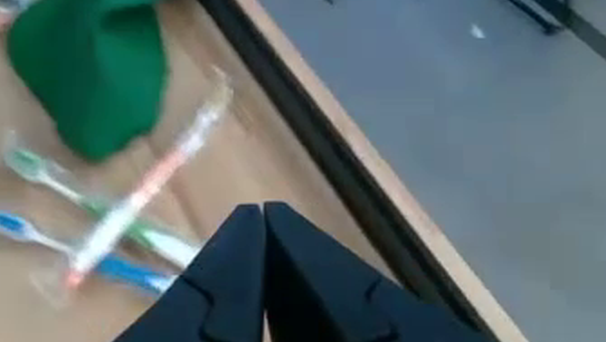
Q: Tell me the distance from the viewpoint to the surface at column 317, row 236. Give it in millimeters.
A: Approx. 90 millimeters.
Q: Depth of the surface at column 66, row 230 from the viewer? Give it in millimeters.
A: Approx. 359 millimeters.
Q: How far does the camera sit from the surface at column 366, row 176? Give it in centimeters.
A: Approx. 39.4 centimeters.
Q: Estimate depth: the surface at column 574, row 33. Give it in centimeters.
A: Approx. 183.5 centimeters.
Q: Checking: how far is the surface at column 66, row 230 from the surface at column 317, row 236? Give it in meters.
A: Approx. 0.311 meters.
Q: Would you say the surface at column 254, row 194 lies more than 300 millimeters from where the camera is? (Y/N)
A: Y.
